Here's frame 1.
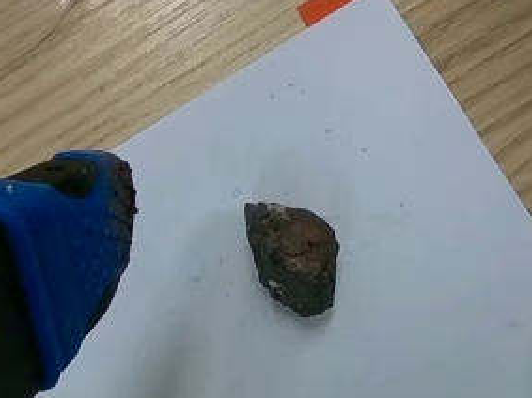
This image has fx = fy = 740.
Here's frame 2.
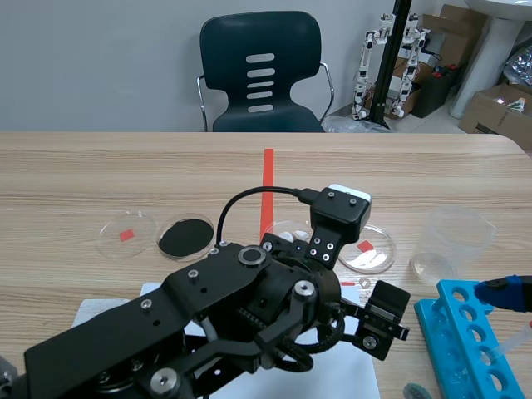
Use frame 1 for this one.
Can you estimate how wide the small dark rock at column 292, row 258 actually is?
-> 1.8 cm.
